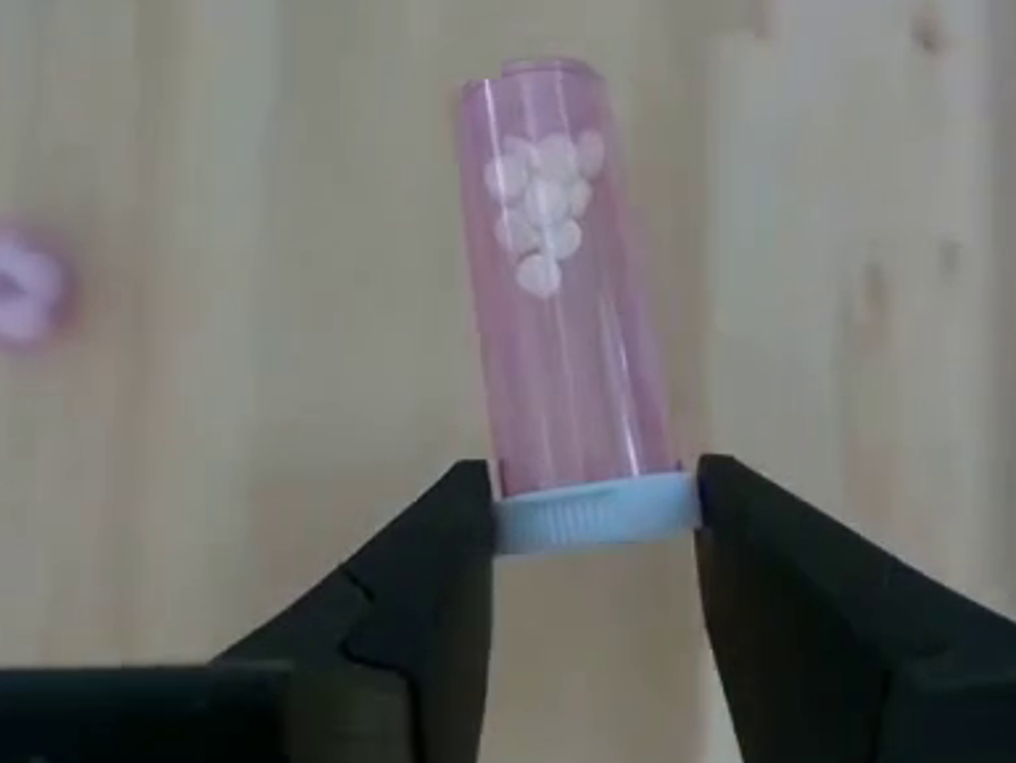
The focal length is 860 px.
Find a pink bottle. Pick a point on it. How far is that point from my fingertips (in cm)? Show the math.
Where the fingertips would meet: pixel (589, 501), depth ~ 11.0 cm
Pink bottle: pixel (597, 487), depth ~ 9.3 cm
Forward = object depth - fingertip depth = 9.3 - 11.0 = -1.7 cm
Right of the fingertips ~ -0.1 cm
Down from the fingertips ~ -0.4 cm
Total distance = sqrt(forward**2 + right**2 + down**2) = sqrt((-1.7)**2 + (-0.1)**2 + (-0.4)**2) = 1.7 cm
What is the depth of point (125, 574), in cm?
14.9
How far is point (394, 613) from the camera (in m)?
0.067
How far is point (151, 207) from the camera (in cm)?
15.4
